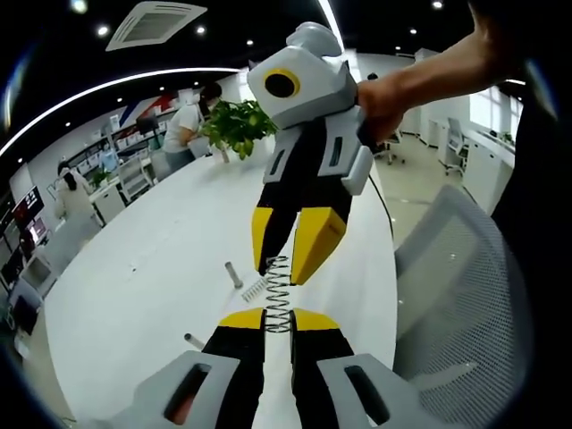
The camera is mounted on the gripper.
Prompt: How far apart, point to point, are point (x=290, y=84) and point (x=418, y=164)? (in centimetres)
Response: 357.2 centimetres

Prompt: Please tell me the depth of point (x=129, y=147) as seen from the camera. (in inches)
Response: 142.4 inches

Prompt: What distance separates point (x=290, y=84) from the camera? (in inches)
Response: 4.2 inches

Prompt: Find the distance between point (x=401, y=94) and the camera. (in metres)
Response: 0.133 metres

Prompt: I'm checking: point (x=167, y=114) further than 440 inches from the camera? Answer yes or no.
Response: no

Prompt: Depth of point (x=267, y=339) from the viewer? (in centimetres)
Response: 23.2 centimetres

